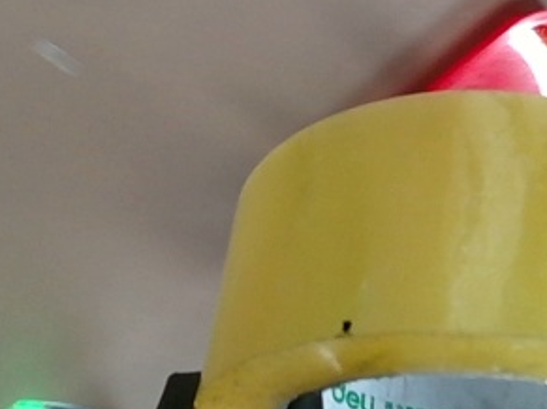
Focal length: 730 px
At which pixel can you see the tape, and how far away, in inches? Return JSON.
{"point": [491, 272], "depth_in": 4.3}
